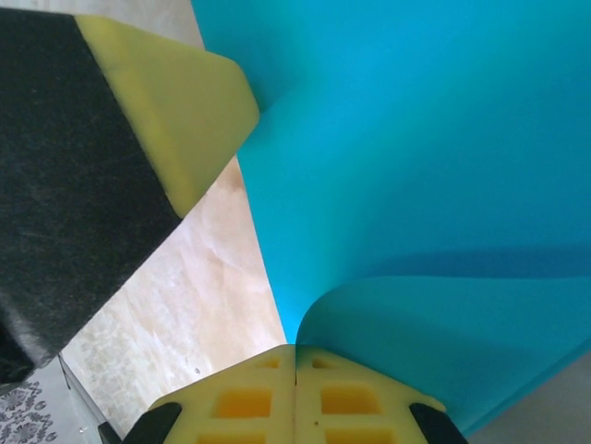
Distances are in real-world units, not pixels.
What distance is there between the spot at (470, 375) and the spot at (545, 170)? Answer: 41 millimeters.
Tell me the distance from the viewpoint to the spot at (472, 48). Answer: 60 millimeters.
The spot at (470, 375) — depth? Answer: 72 millimeters.
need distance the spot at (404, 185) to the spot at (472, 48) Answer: 27 millimeters.
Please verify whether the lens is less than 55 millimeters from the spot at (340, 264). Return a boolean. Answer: False
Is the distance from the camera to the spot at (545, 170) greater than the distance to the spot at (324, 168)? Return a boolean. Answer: False
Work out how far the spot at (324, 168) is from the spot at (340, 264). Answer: 24 millimeters.
